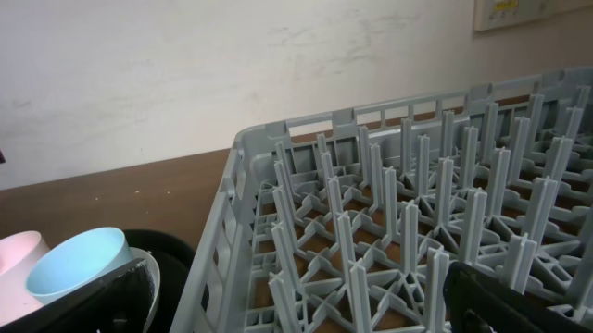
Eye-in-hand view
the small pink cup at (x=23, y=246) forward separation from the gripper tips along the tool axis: 16.5 cm
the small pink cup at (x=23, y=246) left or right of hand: left
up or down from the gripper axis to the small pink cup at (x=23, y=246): down
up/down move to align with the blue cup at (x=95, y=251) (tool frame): 12.3 cm down
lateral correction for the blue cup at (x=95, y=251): 19.1 cm left
